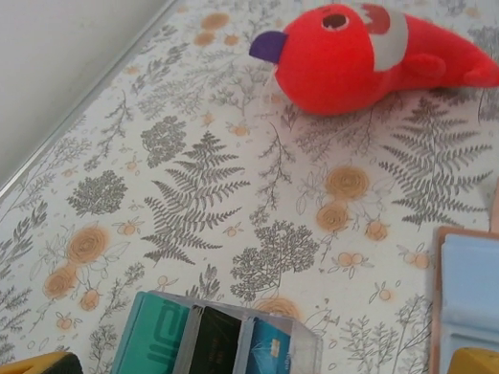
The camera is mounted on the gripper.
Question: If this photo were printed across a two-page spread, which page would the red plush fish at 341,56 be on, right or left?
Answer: right

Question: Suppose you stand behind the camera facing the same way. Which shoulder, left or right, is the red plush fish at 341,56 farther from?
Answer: left

